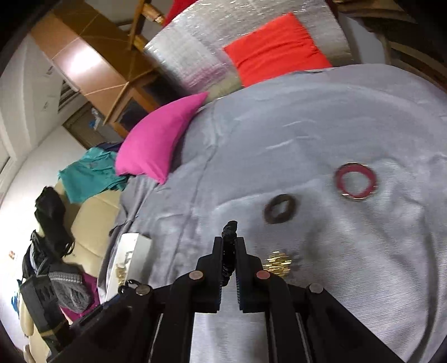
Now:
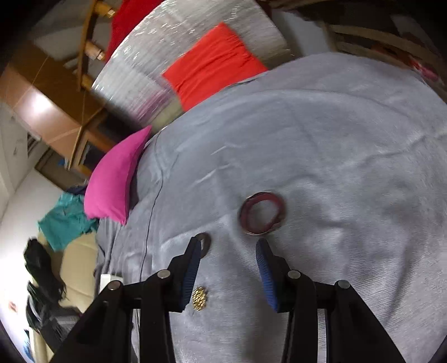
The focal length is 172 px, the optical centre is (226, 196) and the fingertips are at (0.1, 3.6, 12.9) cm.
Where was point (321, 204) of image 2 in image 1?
[404, 184]
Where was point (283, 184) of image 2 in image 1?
[371, 161]
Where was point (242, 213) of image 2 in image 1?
[335, 178]
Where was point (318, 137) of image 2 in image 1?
[393, 130]
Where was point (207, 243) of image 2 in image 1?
[291, 205]
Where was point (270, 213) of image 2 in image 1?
[363, 183]
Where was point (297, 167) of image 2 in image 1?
[380, 150]
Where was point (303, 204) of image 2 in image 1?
[391, 180]
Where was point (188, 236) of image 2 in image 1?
[258, 198]
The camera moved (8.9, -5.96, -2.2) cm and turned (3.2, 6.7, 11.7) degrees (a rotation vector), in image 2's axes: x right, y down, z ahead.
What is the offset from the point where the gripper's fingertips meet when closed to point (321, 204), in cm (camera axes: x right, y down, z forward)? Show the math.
Same point in image 1: (404, 184)
Lens distortion: too large to triangulate
Estimated depth ≈ 17.2 cm
Right of the camera ≈ 10.6 cm
Down from the camera ≈ 0.8 cm
From the fingertips = (right, down, depth) - fingertips = (10.6, 0.8, 17.2) - (0.1, 3.6, 12.9) = (10.5, -2.8, 4.3) cm
If I closed now, would that point be between the fingertips? no
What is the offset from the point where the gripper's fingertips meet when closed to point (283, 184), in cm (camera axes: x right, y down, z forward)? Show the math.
Same point in image 1: (371, 161)
Lens distortion: too large to triangulate
Estimated depth ≈ 21.5 cm
Right of the camera ≈ 7.5 cm
Down from the camera ≈ -1.6 cm
From the fingertips = (right, down, depth) - fingertips = (7.5, -1.6, 21.5) - (0.1, 3.6, 12.9) = (7.4, -5.2, 8.6) cm
If I closed now, would that point be between the fingertips? no
